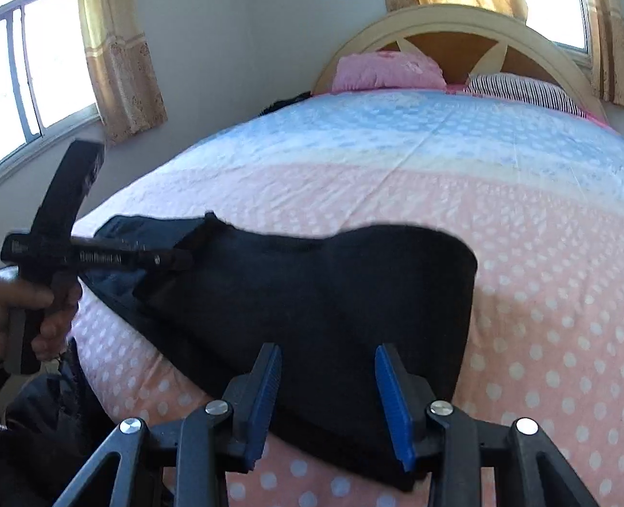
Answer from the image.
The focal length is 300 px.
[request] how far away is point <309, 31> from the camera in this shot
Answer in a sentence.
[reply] Along the camera's viewing axis, point <309, 31> is 1675 mm out.
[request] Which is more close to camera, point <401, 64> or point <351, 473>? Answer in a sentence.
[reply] Of point <401, 64> and point <351, 473>, nearest the camera position is point <351, 473>.
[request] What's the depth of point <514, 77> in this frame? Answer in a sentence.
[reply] Seen from the camera, point <514, 77> lies at a depth of 1049 mm.
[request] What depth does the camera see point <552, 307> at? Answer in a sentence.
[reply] From the look of it, point <552, 307> is 151 mm from the camera.
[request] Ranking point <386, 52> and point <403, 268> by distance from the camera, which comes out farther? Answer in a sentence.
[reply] Given point <386, 52> and point <403, 268>, the farther one from the lens is point <386, 52>.
